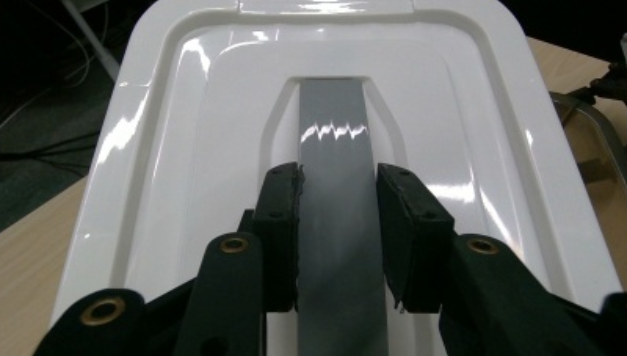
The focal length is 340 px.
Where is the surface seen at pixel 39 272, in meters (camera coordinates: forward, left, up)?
(0.354, 0.292, -0.101)

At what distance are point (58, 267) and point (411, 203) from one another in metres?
0.41

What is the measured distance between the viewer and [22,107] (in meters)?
1.60

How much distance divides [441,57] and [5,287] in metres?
0.46

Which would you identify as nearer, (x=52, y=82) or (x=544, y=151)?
(x=544, y=151)

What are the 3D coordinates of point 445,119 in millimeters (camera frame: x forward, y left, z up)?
(125, -49, 21)

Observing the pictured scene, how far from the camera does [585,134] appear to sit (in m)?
0.35

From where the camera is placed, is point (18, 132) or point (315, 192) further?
point (18, 132)

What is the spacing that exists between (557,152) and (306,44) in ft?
0.33

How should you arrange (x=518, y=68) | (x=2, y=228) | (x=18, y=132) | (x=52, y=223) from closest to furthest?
(x=518, y=68) → (x=52, y=223) → (x=2, y=228) → (x=18, y=132)

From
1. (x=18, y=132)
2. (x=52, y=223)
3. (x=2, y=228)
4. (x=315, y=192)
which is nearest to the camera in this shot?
(x=315, y=192)

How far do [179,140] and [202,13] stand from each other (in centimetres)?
6.6

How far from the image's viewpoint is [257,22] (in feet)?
0.51

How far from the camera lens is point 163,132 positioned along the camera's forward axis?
0.12 m

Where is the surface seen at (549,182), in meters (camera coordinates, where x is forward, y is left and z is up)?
(0.100, -0.069, -0.001)

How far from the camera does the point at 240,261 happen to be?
0.07 metres

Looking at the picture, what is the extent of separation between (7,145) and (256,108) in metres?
1.88

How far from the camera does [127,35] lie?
1.88 m

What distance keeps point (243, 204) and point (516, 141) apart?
91 mm

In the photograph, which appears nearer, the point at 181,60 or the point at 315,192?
the point at 315,192

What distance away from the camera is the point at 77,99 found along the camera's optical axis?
1.59 meters

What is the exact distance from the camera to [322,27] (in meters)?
0.15

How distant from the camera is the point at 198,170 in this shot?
4.49 inches
